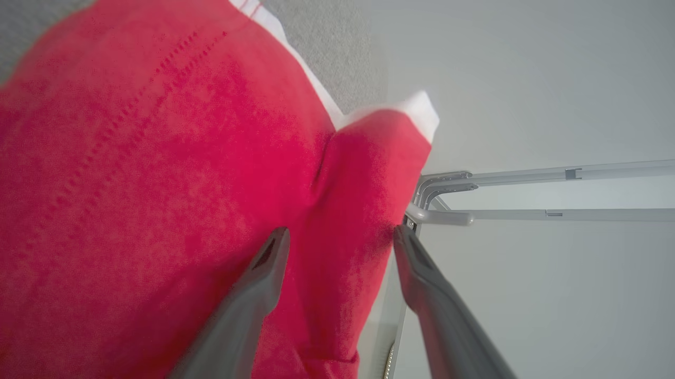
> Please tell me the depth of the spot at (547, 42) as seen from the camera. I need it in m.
0.369 metres
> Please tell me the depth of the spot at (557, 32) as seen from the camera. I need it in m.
0.354 metres
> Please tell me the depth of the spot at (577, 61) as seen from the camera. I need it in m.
0.376 metres
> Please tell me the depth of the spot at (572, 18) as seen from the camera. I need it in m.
0.333 metres
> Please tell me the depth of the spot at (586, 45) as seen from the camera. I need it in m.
0.354 metres
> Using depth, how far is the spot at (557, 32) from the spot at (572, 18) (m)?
0.023 metres
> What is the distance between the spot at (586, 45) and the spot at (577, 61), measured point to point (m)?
0.026 metres
